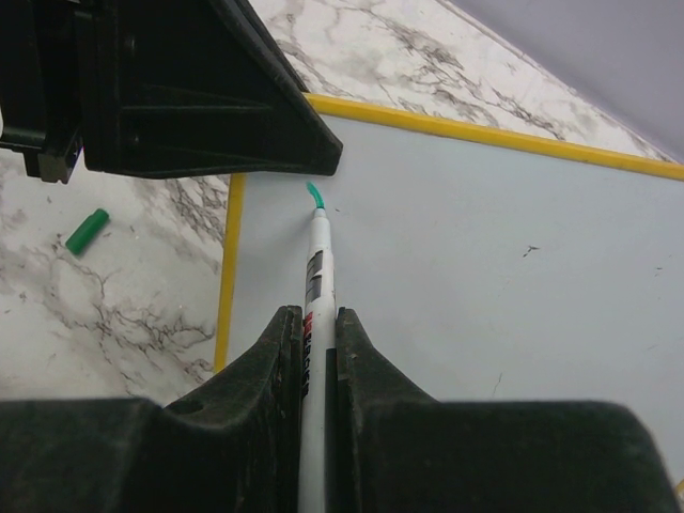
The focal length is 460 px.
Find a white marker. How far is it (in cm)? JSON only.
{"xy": [321, 277], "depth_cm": 15.6}
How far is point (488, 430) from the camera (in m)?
0.032
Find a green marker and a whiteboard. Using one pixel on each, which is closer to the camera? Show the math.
Green marker: pixel (81, 237), depth ≈ 36.5 cm
Whiteboard: pixel (550, 278), depth ≈ 21.8 cm
Comparison: 21.8 < 36.5
Answer: whiteboard
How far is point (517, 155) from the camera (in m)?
0.192
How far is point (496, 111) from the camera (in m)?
0.523
